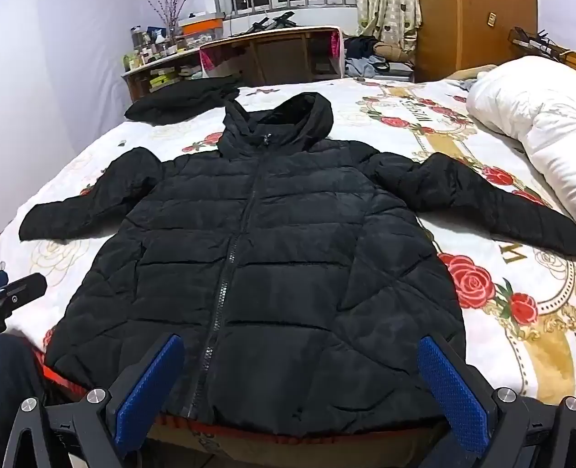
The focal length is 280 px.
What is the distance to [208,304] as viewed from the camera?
0.290 meters

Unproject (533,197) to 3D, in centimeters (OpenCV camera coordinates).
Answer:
(53.4, -9.5, 43.6)

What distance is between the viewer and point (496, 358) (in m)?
0.215

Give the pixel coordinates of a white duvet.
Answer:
(574, 156)

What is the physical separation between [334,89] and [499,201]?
95.6 centimetres

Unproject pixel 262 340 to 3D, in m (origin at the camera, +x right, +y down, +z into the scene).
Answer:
(-0.025, 0.100, 0.251)

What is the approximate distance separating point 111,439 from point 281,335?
0.214 metres

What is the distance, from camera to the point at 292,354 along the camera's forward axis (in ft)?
0.771

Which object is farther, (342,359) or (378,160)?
(378,160)

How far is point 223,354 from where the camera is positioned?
243mm

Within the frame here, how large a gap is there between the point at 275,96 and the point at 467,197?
3.116ft

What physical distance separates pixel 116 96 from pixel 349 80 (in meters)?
1.607

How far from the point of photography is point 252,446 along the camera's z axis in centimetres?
23.9

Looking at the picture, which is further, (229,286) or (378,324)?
(229,286)

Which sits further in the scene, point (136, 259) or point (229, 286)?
point (136, 259)

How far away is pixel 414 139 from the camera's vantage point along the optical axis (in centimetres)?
65.4

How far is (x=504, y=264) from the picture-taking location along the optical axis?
317mm

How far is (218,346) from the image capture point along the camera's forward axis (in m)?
0.251
